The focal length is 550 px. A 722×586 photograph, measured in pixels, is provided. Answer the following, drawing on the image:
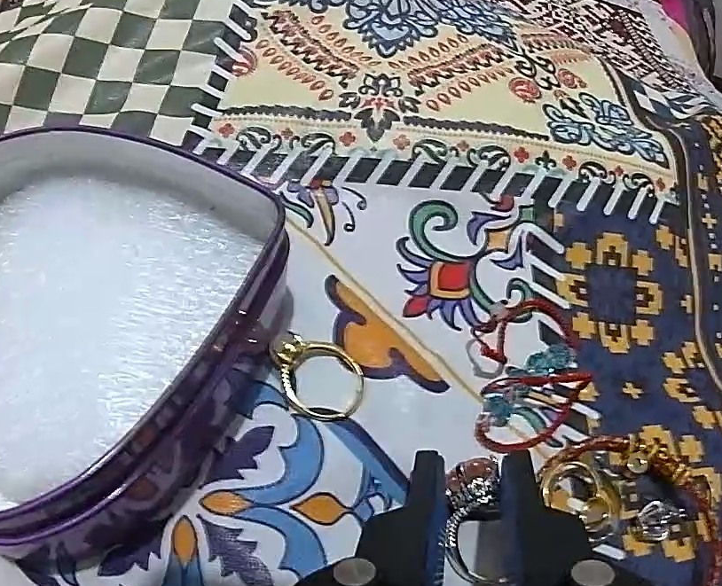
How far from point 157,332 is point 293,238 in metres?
0.058

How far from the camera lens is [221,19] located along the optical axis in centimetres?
18.6

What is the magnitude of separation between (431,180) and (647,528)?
124 millimetres

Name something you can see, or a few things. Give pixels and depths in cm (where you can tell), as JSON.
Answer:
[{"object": "purple heart-shaped tin", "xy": [58, 338], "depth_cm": 10.6}, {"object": "silver ring", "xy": [466, 511]}]

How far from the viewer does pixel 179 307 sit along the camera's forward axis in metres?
0.117

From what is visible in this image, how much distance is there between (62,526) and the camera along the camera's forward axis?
0.081m

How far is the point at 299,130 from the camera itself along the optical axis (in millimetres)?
174

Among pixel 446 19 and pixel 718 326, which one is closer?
pixel 718 326

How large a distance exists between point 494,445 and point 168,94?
0.516 feet

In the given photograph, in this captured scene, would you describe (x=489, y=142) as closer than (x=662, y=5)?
Yes

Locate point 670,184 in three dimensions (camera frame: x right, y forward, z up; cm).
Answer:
(11.5, 18.0, 4.4)

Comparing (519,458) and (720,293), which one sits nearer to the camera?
(519,458)

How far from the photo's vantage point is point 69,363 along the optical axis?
10.3cm

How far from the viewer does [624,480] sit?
12.9 centimetres

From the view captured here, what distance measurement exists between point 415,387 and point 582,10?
1.690ft

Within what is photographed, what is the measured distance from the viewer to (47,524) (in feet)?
0.261

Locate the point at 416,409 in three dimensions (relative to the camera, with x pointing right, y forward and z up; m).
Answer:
(0.014, 0.134, -0.029)

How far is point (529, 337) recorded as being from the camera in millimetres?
154
